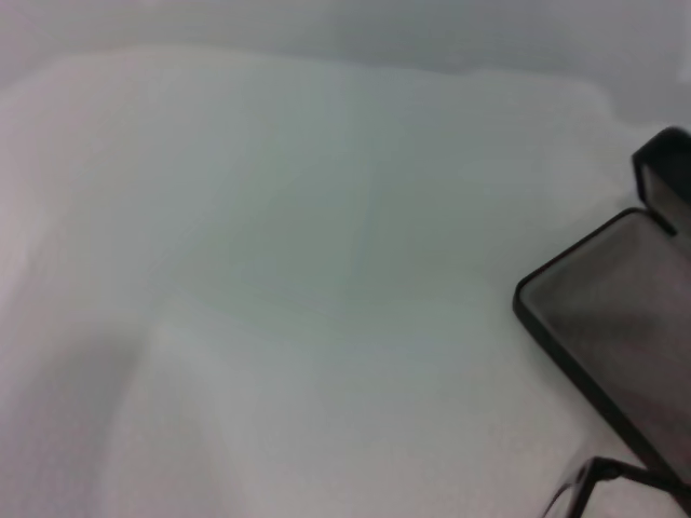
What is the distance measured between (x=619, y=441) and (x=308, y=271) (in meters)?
0.134

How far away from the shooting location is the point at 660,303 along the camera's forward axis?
0.243 m

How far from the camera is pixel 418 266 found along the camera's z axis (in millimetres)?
270

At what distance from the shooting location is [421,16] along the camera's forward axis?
0.319 metres

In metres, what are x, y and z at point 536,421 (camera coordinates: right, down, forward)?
(0.068, 0.059, 0.243)

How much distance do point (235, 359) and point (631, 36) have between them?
0.231 metres

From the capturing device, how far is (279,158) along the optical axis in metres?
0.296

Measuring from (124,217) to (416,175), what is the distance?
5.20 inches

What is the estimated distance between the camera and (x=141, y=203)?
11.71 inches

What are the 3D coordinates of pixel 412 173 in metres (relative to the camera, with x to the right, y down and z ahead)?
(0.026, -0.039, 0.287)

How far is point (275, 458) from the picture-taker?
245 millimetres

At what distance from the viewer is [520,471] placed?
0.237 metres

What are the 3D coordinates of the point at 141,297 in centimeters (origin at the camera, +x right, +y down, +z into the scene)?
(-8.9, 1.5, 27.8)

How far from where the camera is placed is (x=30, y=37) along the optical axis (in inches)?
13.81

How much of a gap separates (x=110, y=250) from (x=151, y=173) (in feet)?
0.134

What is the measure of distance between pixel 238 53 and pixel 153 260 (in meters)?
0.112

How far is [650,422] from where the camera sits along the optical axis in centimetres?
22.7

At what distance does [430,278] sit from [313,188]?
6.6 centimetres
